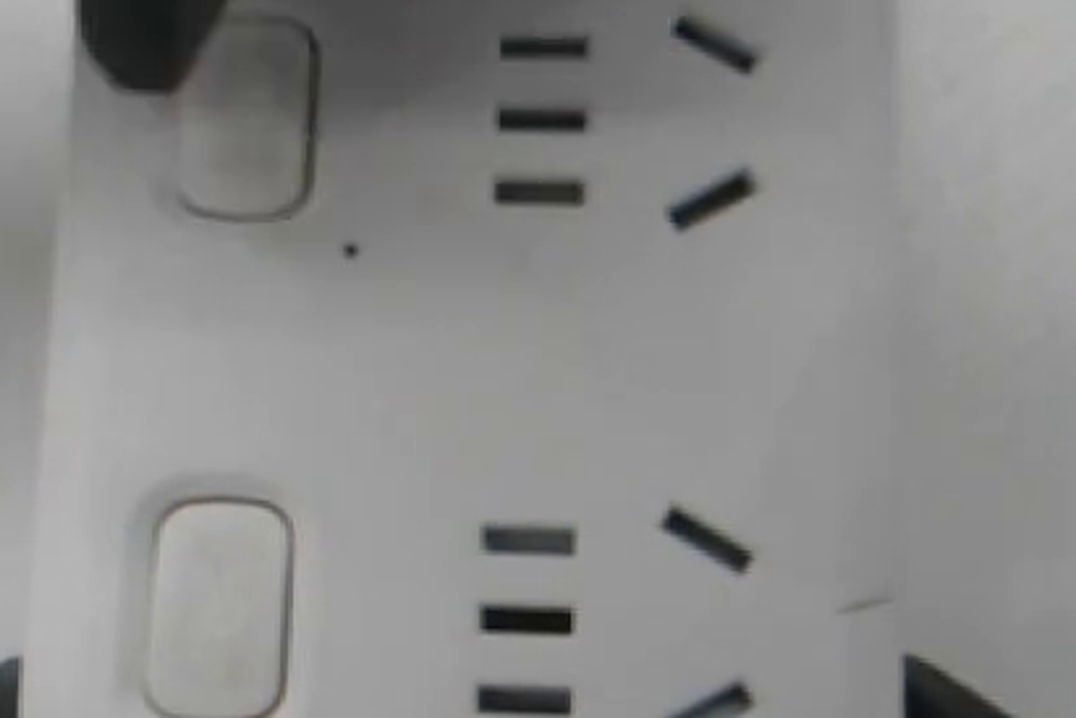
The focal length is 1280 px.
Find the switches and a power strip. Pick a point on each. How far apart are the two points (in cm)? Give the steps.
Switches: pixel (242, 121), depth ~ 10.6 cm
Power strip: pixel (462, 415), depth ~ 10.0 cm
Offset in the image plane ~ 3.0 cm
Depth offset = 10.6 - 10.0 = 0.6 cm
Straight-line distance = sqrt(offset in the image plane**2 + depth offset**2) = sqrt(3.0**2 + 0.6**2) = 3.1 cm
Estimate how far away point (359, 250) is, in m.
0.103
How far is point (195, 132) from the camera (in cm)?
10.6
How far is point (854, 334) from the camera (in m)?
0.102
